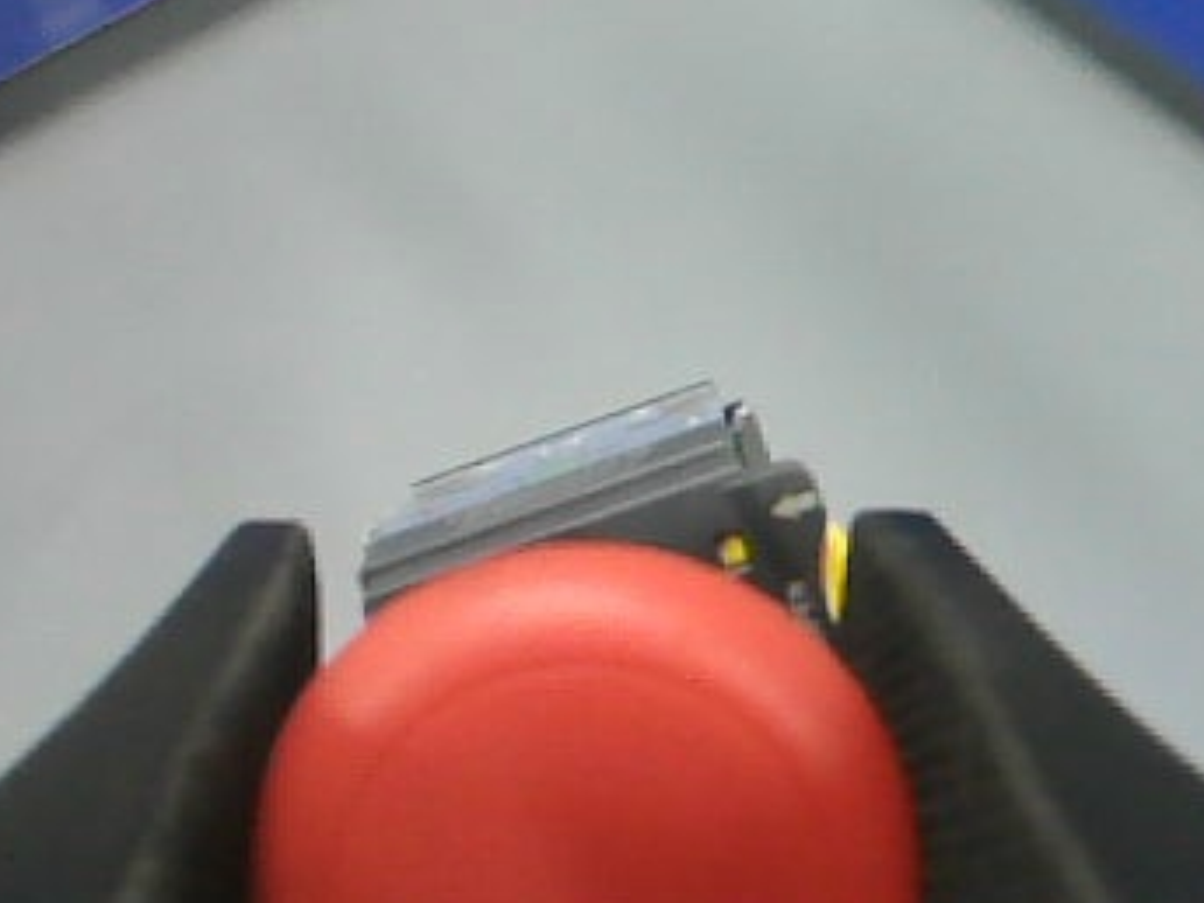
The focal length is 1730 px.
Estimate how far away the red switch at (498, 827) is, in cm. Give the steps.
True size ≈ 3.4 cm
Opposite edges: (260, 827), (915, 827)
Apparent size = 915 - 260 = 655 px
Depth = focal length · true size / apparent size = 1730 · 3.4 / 655 = 9.0 cm
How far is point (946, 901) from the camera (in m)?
0.092
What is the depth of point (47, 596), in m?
1.211
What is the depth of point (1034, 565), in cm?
127.2
